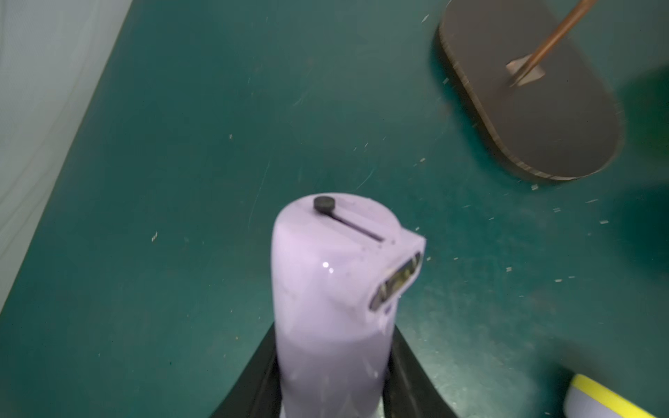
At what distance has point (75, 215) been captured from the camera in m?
0.25

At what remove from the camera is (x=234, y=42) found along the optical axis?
0.918 feet

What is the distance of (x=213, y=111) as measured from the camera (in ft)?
0.86

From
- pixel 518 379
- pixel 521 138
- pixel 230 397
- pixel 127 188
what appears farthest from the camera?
pixel 127 188

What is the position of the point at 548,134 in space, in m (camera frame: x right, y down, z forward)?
(0.200, -0.057, 0.214)

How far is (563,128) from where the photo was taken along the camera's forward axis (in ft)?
0.71

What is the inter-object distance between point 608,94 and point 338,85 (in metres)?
0.26

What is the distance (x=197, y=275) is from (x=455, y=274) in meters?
0.24

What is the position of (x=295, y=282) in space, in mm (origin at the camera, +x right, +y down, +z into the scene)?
(-9, 20, 61)

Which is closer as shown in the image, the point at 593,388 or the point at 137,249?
the point at 593,388

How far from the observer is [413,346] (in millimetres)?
201

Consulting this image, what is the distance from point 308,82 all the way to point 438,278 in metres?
0.23

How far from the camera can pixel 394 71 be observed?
257mm

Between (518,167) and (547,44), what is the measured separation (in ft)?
0.32

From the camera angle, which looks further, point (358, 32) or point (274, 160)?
point (358, 32)

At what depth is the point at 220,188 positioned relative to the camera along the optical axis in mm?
242

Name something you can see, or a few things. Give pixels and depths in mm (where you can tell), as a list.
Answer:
- lilac flashlight (325, 261)
- counter (163, 145): 257 mm
- stand (536, 109): 220 mm
- plug (395, 280)

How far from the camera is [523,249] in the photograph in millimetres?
212
